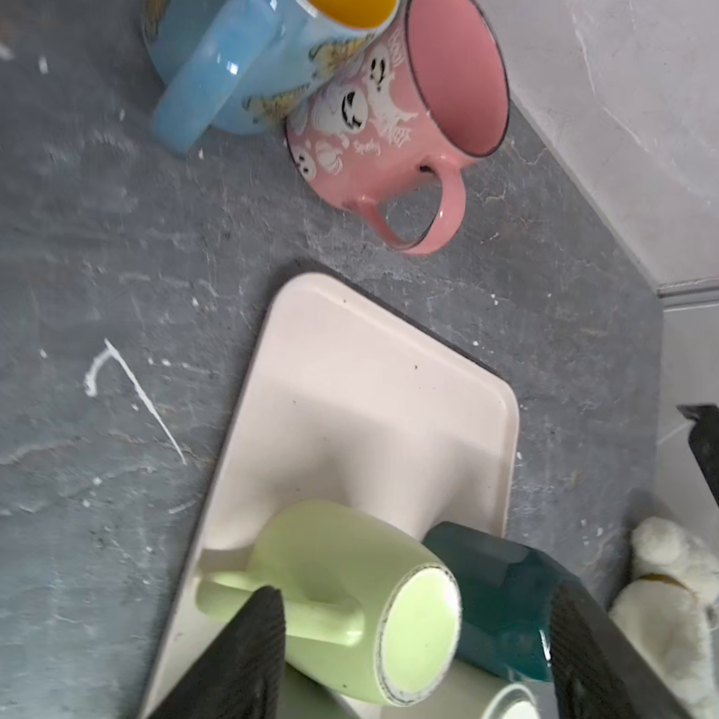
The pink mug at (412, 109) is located 0.213 meters from the end effector's fingertips.
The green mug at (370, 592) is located 0.127 meters from the end effector's fingertips.
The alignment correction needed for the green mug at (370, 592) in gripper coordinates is 0.021 meters to the left and 0.097 meters down.
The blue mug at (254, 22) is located 0.199 meters from the end effector's fingertips.
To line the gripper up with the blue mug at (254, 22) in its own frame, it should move 0.063 meters to the left and 0.112 meters up.
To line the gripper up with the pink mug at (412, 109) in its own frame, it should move 0.003 meters to the left and 0.083 meters up.
